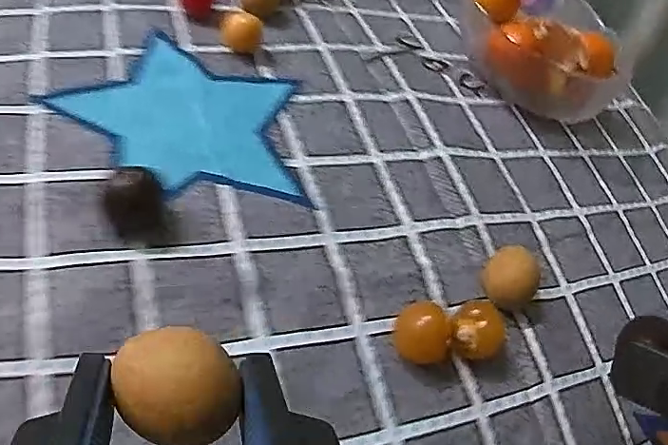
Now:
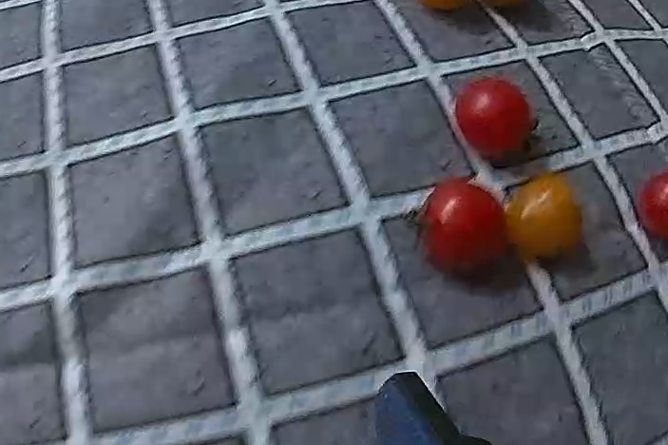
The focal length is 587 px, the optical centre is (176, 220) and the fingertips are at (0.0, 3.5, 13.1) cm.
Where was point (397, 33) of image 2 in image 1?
[371, 387]
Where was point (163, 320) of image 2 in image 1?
out of view
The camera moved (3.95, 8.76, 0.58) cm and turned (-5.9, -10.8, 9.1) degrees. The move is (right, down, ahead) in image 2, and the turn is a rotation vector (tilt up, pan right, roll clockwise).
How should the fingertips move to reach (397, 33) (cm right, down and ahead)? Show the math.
In image 1: (371, 387)
Lens distortion: too large to triangulate
Depth ≈ 17.7 cm
Right of the camera ≈ 7.3 cm
Down from the camera ≈ -6.2 cm
Offset = (right, down, depth) - fingertips = (7.3, -6.2, 17.7) - (0.0, 3.5, 13.1) = (7.3, -9.7, 4.6) cm
If I closed now, would that point be between the fingertips? no
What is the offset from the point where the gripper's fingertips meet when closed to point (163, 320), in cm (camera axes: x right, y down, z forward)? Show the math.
In image 1: out of view, so can't triangulate
Depth ≈ 13.8 cm
Right of the camera = (x - centre x) · depth / focal length = (163 - 176) · 13.8 / 587 = -0.3 cm
Down from the camera = (y - centre y) · depth / focal length = (320 - 220) · 13.8 / 587 = 2.4 cm
Offset = (right, down, depth) - fingertips = (-0.3, 2.4, 13.8) - (0.0, 3.5, 13.1) = (-0.3, -1.1, 0.7) cm
If I closed now, would that point be between the fingertips? maybe
